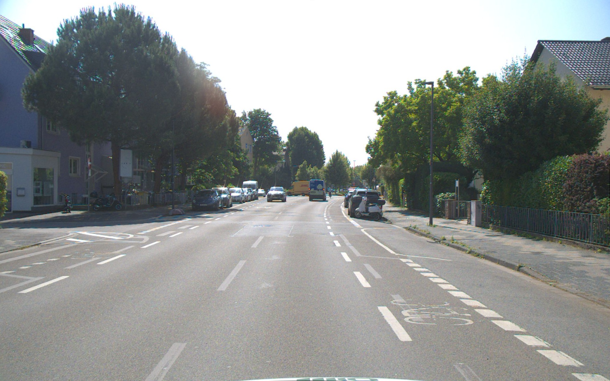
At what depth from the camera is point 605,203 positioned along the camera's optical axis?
44.1 ft

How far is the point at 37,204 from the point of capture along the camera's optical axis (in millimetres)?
30518

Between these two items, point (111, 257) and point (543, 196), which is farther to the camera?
point (543, 196)

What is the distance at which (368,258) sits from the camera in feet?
37.0

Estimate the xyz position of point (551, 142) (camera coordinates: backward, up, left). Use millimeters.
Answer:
(-18513, 1557, -8717)

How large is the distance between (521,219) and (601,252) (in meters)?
5.66

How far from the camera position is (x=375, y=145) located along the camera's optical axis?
40970 mm

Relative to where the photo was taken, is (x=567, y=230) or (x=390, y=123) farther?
(x=390, y=123)

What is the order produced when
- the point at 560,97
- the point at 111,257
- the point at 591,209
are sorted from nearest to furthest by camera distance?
the point at 111,257, the point at 591,209, the point at 560,97

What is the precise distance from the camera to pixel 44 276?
8.40 m

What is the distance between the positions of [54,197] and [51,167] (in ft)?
6.13

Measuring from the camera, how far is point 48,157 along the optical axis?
31579 mm

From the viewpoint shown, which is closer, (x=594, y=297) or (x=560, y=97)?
(x=594, y=297)

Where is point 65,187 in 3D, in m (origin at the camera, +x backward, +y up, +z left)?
(-36.65, 0.01, 17.46)

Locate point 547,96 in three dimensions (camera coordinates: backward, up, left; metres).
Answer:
(-18.69, 3.15, -8.65)

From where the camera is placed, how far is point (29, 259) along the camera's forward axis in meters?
10.8

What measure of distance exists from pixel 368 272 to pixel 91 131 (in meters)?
25.6

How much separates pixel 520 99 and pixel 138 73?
71.4 feet

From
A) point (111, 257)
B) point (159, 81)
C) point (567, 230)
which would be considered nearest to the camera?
point (111, 257)

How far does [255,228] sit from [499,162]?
31.7 feet

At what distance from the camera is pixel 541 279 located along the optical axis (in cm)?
943

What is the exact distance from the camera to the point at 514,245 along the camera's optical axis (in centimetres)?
1407

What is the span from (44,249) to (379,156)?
30.1 meters
